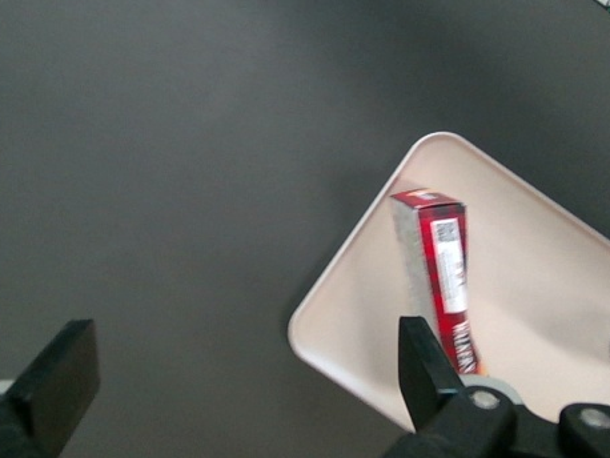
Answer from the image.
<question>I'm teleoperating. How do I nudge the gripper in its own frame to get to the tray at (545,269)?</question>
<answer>right: 27.4 cm, down: 11.6 cm and forward: 32.9 cm</answer>
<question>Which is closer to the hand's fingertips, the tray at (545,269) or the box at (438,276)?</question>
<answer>the box</answer>
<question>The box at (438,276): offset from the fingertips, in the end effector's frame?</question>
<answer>right: 13.4 cm, down: 7.9 cm and forward: 22.4 cm</answer>
